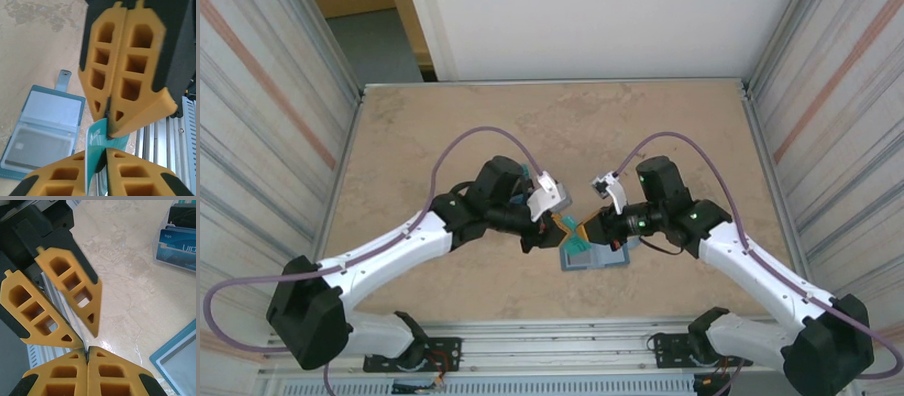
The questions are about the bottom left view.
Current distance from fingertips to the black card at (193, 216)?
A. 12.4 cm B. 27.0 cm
B

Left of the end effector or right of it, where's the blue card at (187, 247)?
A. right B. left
A

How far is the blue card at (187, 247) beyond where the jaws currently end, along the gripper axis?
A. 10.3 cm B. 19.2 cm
B

